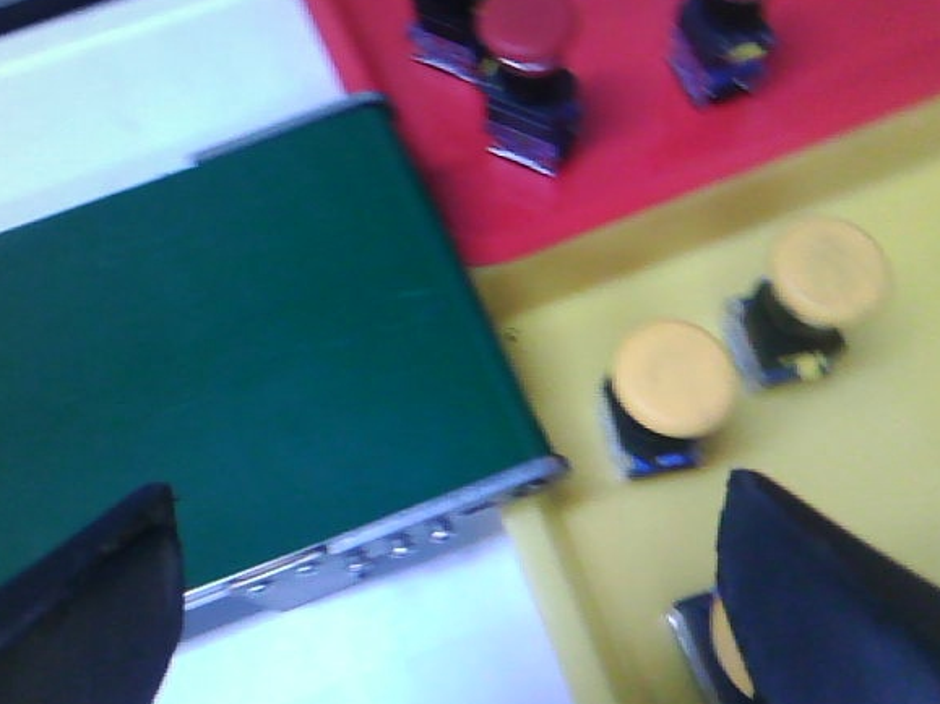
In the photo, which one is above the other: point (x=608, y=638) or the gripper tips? the gripper tips
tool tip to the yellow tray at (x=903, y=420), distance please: 27 centimetres
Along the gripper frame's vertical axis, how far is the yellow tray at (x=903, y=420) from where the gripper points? down: 8 centimetres
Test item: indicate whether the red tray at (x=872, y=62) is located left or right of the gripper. right
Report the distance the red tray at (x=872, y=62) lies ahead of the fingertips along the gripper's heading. 30 centimetres
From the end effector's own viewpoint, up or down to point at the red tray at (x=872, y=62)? up
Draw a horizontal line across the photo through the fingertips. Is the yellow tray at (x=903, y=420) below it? no
